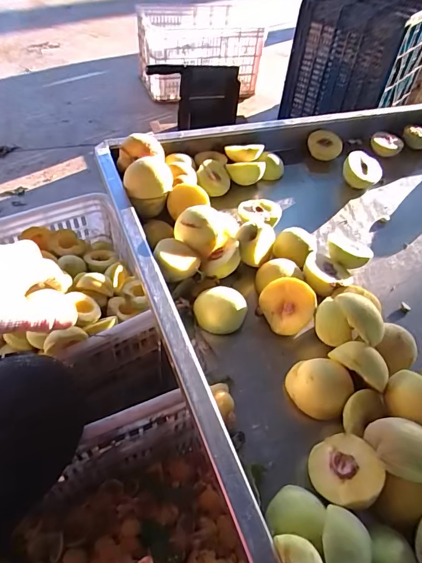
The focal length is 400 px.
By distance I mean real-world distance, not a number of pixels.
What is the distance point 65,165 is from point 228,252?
1071 millimetres

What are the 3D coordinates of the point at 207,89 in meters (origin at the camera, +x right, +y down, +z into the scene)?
(-0.012, -0.679, 1.402)

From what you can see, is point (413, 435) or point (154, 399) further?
point (154, 399)

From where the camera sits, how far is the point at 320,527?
12.16 inches

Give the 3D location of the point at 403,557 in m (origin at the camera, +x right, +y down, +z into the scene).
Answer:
(0.151, 0.217, 0.312)

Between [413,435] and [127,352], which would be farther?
[127,352]

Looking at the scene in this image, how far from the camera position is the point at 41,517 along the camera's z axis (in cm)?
57.8

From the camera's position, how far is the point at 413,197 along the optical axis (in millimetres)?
707

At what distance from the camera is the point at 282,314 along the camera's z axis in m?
0.469

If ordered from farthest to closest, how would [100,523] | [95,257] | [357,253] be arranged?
[95,257] > [100,523] > [357,253]

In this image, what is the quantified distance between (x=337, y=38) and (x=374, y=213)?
737mm

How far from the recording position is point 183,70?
4.327ft

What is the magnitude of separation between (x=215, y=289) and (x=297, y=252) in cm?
14.6

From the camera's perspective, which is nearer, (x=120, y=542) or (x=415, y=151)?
(x=120, y=542)

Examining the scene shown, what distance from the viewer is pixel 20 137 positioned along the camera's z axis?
4.758 feet

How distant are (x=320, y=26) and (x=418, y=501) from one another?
1.200m

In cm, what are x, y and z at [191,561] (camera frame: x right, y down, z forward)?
(-2.7, 38.5, 54.6)

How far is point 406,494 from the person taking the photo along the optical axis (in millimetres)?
349

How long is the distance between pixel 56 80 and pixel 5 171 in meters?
0.718

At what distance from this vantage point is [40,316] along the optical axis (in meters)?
0.366

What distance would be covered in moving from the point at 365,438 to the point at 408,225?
403mm

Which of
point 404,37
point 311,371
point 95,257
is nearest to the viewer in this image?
point 311,371

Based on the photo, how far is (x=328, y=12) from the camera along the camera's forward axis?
1081 millimetres
